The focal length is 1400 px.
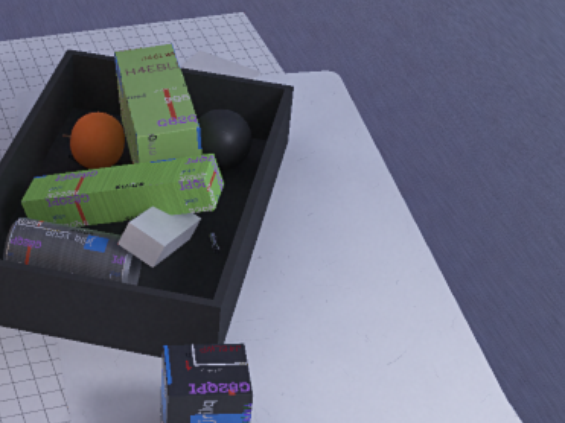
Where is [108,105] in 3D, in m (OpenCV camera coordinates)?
(-0.198, -0.121, 1.591)

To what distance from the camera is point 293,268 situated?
1411mm

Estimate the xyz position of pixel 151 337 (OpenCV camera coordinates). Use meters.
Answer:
(-0.120, 0.115, 1.279)

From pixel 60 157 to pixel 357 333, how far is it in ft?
1.322

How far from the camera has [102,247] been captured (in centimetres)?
130.6

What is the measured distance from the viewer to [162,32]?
175.6 cm

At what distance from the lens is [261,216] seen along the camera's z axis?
144.3cm

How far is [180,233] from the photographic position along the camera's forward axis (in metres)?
1.319

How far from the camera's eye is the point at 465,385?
1.300 metres

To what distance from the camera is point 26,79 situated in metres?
1.646

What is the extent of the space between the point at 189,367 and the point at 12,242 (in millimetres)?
247

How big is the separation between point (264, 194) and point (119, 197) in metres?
0.167

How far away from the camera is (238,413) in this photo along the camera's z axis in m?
1.161

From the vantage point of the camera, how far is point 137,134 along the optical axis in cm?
135.5

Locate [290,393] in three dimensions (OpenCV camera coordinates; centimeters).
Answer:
(0.7, 16.5, 127.1)

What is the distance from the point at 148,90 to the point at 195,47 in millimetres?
331
